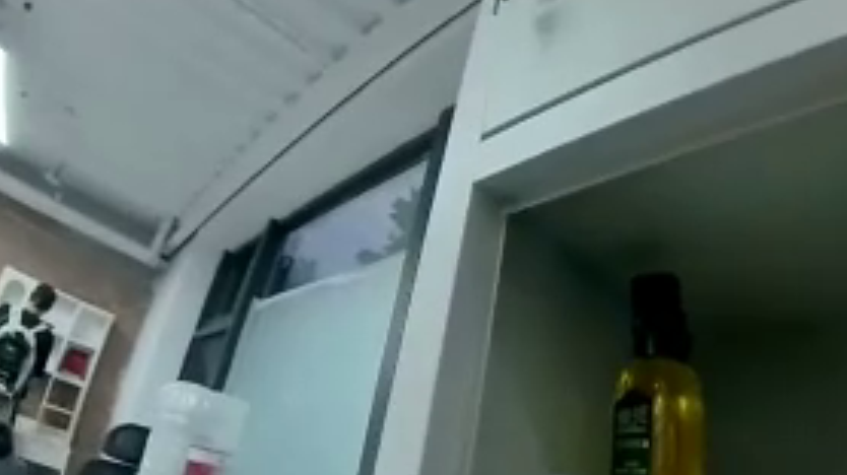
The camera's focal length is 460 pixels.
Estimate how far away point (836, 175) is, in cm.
21.4
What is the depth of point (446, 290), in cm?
22.1
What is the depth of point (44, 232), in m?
3.375
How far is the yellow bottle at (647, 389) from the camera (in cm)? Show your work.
Actual span ≈ 5.2 cm
Edges: (613, 389), (699, 389)
Span in the image = 699 - 613 = 86 px
Depth = focal length × actual span / span in the image = 460 × 5.2 / 86 = 27.8 cm
